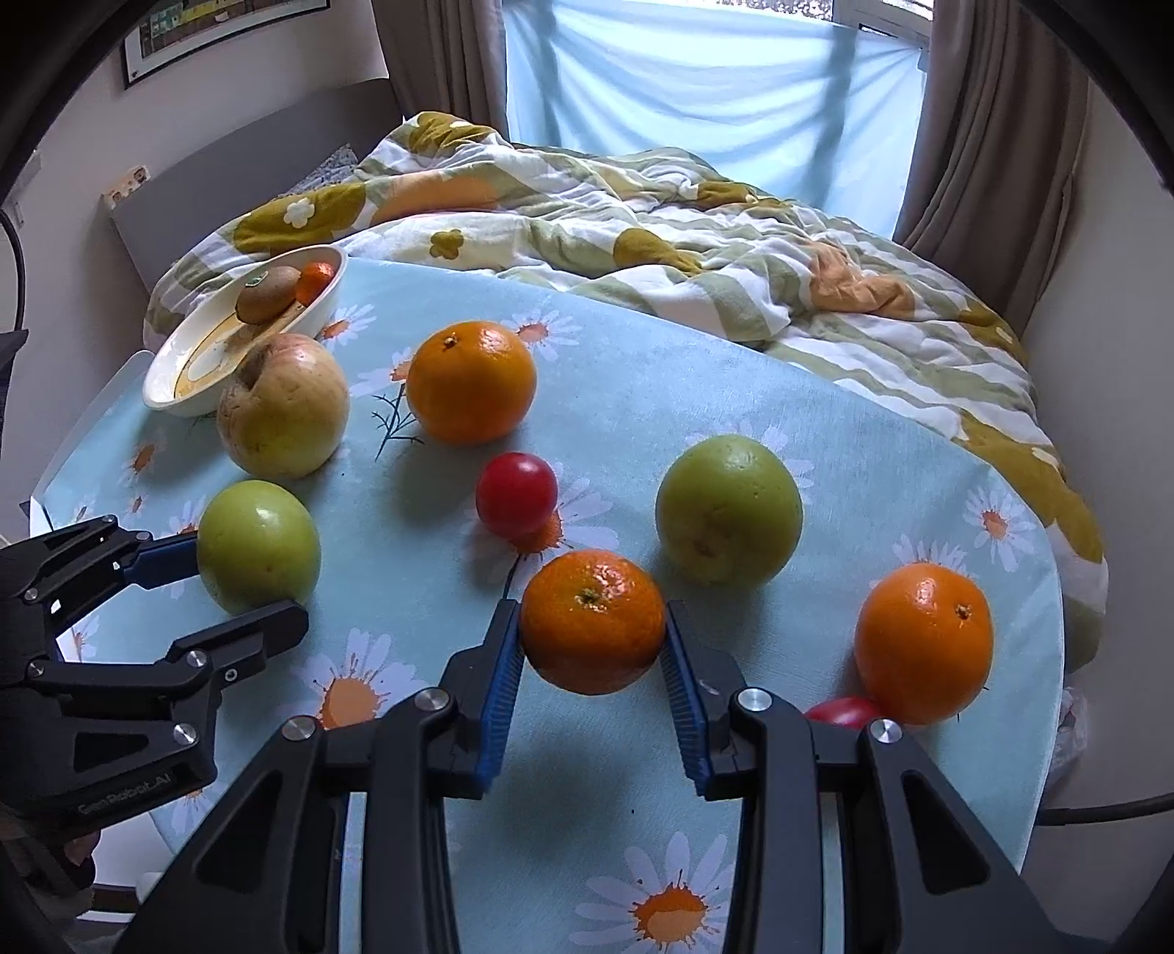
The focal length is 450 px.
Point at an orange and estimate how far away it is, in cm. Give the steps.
Pixel: (593, 610)
Edges: (519, 622), (665, 622)
Apparent size = 665 - 519 = 146 px
True size ≈ 3.4 cm
Distance from the camera = focal length · true size / apparent size = 450 · 3.4 / 146 = 10.5 cm
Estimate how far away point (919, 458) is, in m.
0.195
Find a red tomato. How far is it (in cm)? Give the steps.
Pixel: (519, 485)
Edges: (516, 452), (516, 538)
Apparent size = 538 - 452 = 86 px
True size ≈ 3.2 cm
Distance from the camera = focal length · true size / apparent size = 450 · 3.2 / 86 = 16.7 cm
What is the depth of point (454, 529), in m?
0.178
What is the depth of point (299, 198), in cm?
67.1
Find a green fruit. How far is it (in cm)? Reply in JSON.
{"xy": [727, 501], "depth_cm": 13.3}
